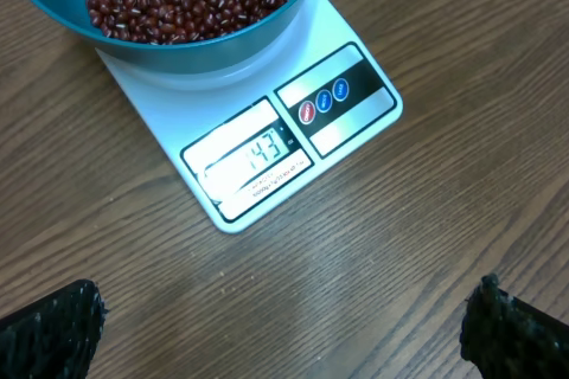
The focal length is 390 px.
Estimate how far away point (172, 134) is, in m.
0.242
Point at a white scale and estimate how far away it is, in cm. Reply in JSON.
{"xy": [259, 122], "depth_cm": 24.9}
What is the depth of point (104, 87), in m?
0.268
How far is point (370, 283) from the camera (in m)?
0.251
